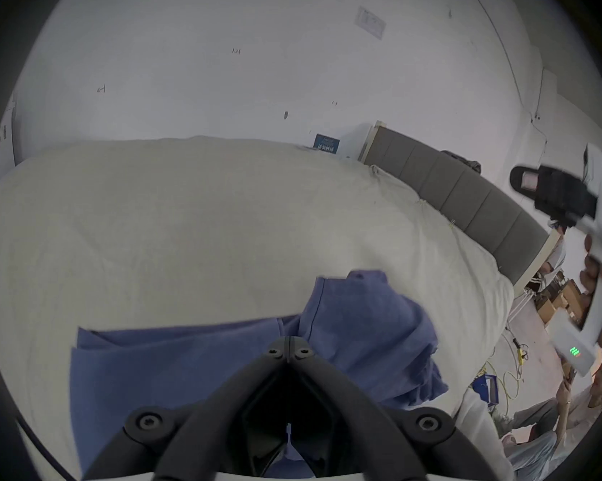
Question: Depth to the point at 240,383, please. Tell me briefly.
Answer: Depth: 6.2 centimetres.

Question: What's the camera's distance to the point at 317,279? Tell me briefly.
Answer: Approximately 23.5 centimetres.

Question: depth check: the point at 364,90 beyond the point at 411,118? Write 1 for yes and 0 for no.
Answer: 0

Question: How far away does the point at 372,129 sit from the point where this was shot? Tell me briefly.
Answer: 118.4 centimetres from the camera.

